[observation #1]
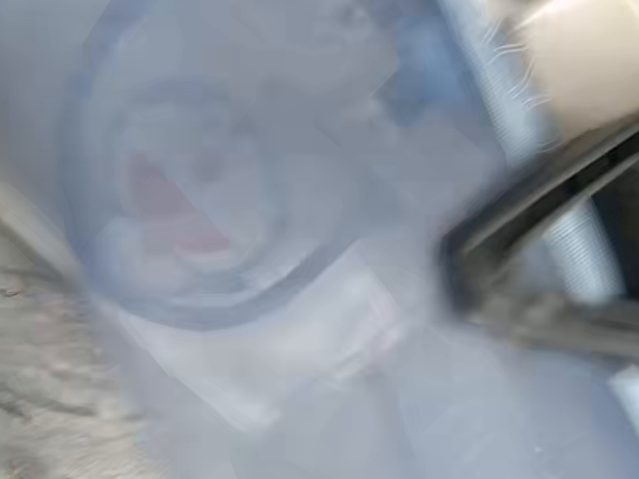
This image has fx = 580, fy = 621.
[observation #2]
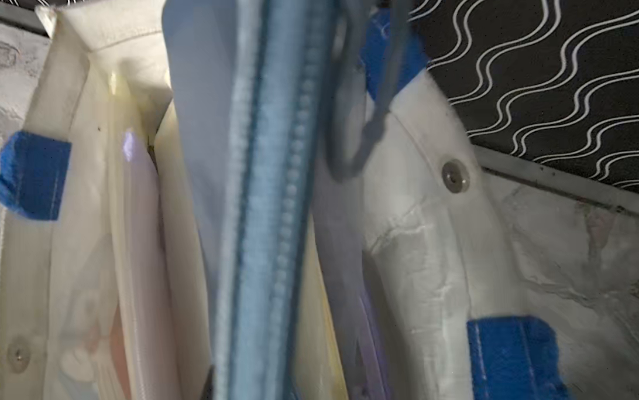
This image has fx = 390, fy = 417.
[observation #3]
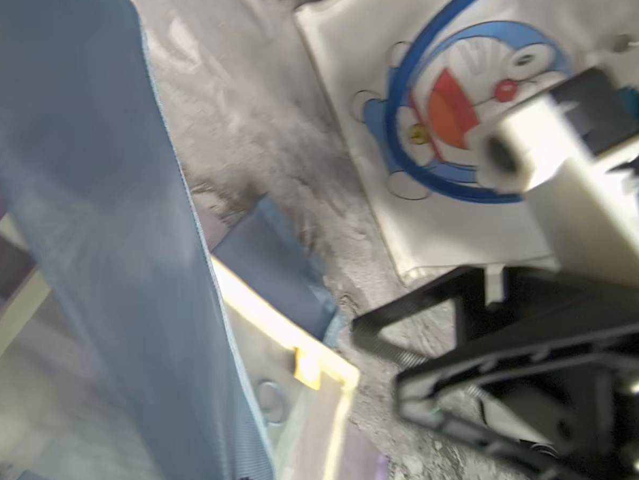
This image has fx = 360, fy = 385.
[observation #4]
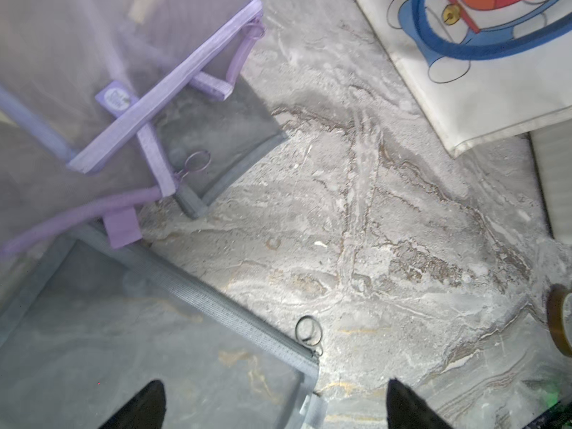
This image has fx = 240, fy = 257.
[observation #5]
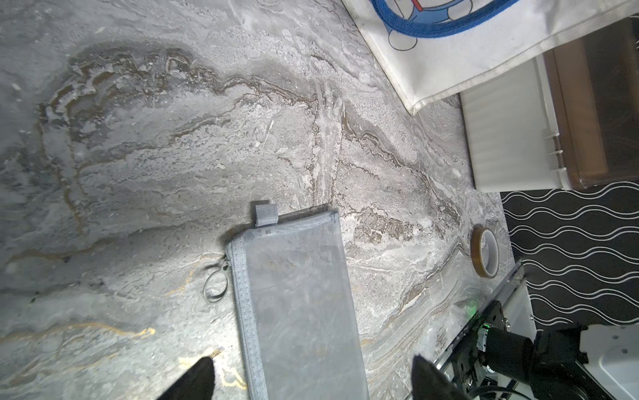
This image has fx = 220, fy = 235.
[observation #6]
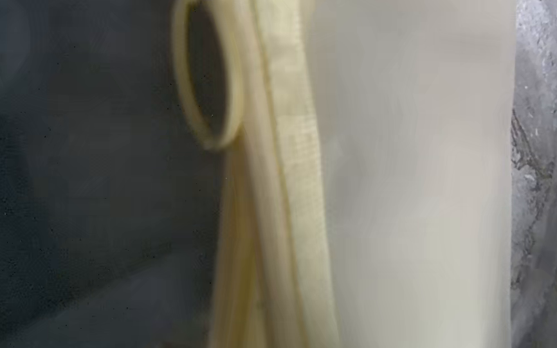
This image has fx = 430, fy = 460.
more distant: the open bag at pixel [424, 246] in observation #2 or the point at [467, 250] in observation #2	open bag at pixel [424, 246] in observation #2
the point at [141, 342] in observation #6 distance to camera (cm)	8.6
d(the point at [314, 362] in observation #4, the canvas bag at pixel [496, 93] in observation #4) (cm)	32.3
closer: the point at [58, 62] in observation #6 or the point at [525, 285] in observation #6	point at [58, 62] in observation #6
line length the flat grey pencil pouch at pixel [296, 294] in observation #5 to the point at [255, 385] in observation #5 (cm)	7.4
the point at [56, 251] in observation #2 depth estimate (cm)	16.6
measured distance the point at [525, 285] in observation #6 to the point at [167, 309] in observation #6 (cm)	16.5
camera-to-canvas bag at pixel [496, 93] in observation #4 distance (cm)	26.2
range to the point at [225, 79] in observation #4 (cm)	19.3
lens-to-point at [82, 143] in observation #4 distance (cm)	15.7
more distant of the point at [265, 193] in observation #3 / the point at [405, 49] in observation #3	point at [405, 49] in observation #3
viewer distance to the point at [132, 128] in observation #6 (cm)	7.5
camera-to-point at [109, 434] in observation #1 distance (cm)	34.5
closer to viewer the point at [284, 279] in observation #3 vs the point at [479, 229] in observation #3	point at [284, 279] in observation #3
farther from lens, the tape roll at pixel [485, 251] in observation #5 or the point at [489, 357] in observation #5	tape roll at pixel [485, 251] in observation #5
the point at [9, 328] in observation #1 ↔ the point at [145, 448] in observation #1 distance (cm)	9.7
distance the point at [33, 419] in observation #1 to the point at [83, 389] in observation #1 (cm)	3.0
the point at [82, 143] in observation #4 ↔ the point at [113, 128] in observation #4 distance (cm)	2.7
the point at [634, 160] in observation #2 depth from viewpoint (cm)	44.2
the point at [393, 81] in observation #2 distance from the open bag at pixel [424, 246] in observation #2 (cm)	8.7
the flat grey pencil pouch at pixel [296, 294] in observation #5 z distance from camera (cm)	21.8
